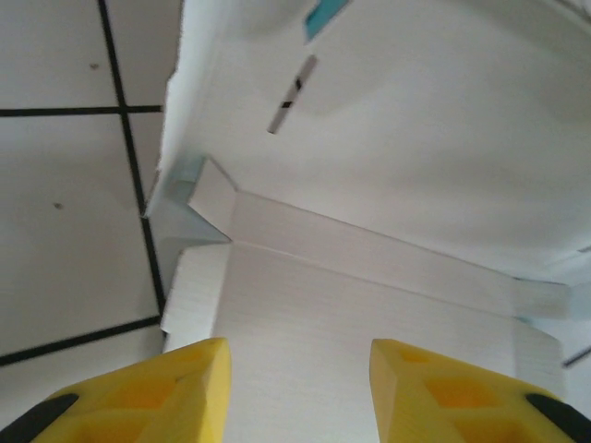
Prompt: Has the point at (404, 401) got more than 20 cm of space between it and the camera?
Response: No.

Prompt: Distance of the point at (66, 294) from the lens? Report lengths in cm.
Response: Roughly 14.5 cm from the viewpoint.

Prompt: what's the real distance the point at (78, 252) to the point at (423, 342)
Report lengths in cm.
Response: Looks like 18.0 cm.

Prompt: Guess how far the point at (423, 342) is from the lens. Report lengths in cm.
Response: The camera is 20.4 cm from the point at (423, 342).

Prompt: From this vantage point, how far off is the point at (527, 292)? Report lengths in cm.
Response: The camera is 24.9 cm from the point at (527, 292).

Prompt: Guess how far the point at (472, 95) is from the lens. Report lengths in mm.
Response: Close to 126 mm.

